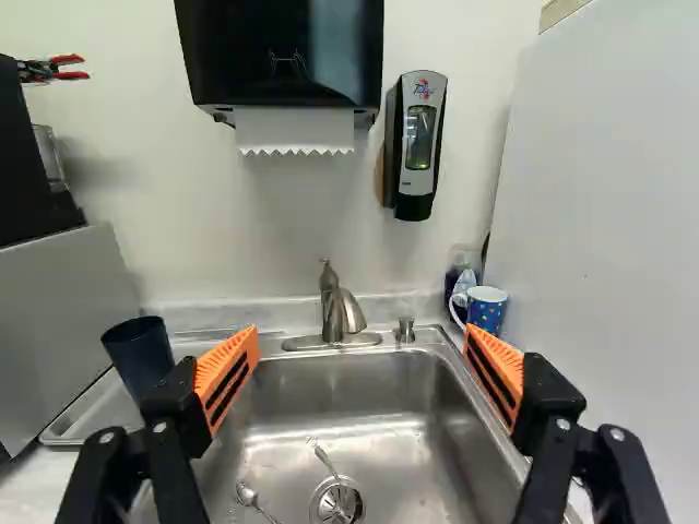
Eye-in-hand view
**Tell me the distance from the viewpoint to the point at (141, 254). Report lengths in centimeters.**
66.2

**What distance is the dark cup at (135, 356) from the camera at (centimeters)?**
41.7

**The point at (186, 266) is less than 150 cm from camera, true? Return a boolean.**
true

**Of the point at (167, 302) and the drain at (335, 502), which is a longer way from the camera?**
point at (167, 302)

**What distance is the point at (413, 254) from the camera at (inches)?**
29.0

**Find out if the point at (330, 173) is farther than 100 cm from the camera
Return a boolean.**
false

